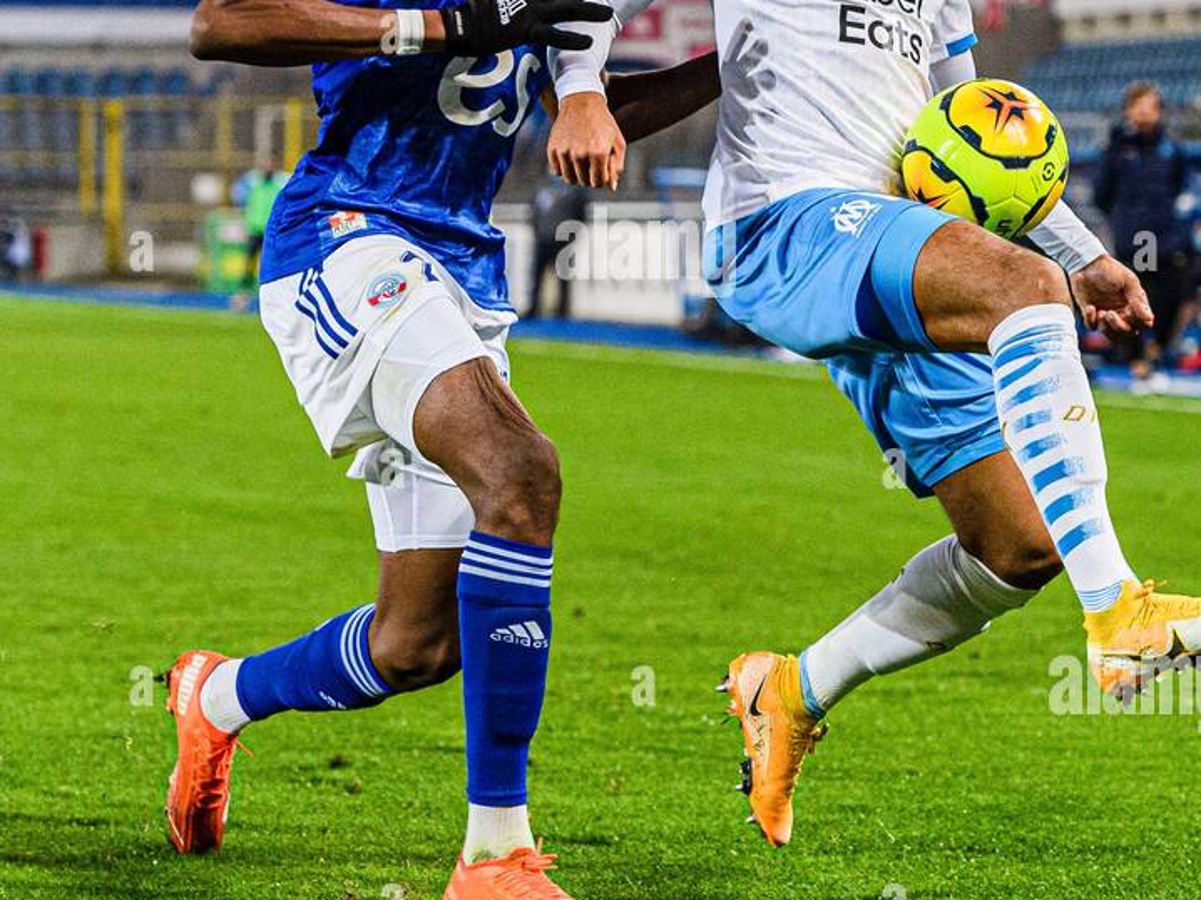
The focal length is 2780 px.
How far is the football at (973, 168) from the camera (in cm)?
514.1
